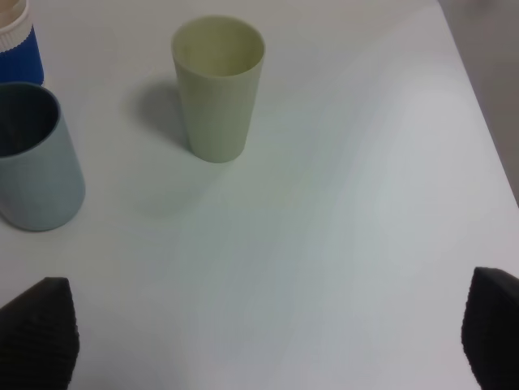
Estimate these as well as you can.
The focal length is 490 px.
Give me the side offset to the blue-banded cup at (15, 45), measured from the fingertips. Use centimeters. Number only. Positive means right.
-20.7

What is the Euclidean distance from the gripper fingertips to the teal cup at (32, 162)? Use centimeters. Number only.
25.6

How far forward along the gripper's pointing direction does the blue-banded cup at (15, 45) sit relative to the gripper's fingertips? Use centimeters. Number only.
33.5

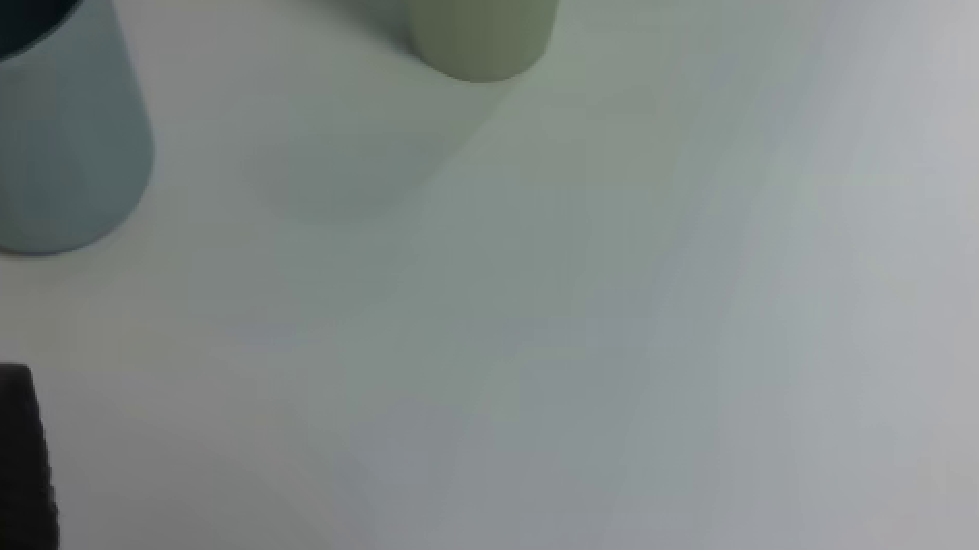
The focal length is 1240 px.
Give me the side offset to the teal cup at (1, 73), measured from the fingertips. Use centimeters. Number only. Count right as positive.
-13.4

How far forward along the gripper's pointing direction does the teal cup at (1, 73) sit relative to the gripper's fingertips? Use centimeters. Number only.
20.4

